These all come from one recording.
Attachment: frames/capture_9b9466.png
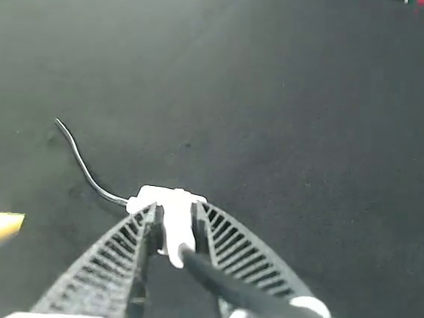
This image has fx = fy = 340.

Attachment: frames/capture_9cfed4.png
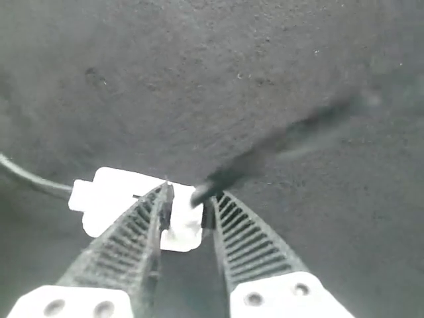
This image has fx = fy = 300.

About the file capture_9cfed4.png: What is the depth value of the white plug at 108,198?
Approximately 13.4 centimetres.
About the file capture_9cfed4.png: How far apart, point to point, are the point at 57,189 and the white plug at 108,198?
Approximately 2.7 centimetres.
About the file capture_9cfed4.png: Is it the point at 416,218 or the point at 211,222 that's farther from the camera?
The point at 416,218.
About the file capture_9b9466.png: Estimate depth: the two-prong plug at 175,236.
Approximately 11.7 centimetres.
